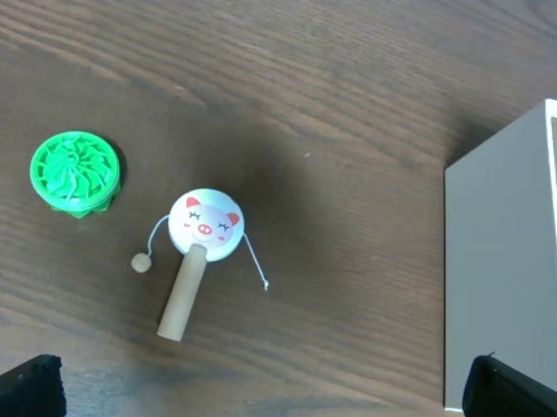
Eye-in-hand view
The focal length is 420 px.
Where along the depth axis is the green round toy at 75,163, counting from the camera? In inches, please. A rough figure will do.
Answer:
10 in.
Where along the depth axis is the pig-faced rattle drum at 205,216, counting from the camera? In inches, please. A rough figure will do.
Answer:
11 in.
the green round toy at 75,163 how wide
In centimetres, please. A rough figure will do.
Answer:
5 cm.
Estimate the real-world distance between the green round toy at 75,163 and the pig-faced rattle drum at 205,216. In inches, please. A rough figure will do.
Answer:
3 in.
